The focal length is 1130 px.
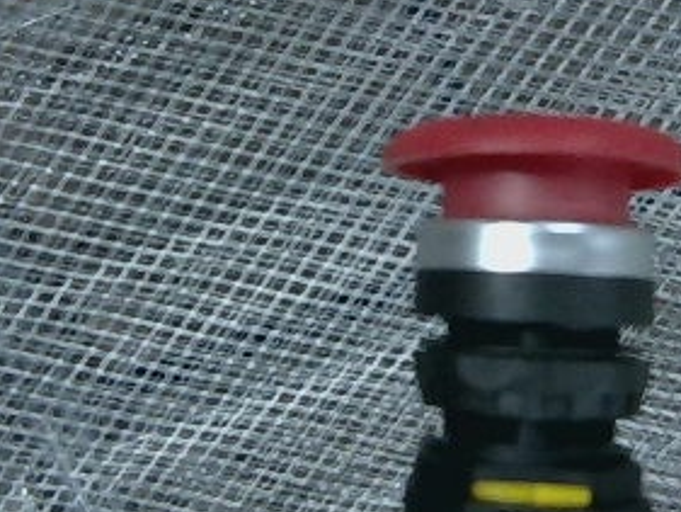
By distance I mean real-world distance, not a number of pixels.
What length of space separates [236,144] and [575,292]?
0.120 metres

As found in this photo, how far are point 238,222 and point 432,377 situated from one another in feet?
0.354

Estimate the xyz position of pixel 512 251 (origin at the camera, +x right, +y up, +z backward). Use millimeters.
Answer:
(23, 1, -147)

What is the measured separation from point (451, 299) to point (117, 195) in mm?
124

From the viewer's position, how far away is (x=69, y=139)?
254 mm

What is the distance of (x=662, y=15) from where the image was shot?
9.32 inches

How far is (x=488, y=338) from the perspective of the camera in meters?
0.152

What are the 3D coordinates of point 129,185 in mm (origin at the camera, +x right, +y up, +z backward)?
(-46, 16, -253)

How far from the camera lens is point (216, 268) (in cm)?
25.5

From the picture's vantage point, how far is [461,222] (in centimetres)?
15.1

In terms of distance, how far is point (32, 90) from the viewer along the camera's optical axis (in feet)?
0.853

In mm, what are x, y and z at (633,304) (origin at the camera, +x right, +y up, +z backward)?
(40, -7, -150)

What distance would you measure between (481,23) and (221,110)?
0.197 feet

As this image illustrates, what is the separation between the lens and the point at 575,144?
0.146m

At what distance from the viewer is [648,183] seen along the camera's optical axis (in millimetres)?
160

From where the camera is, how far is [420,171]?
16.1cm
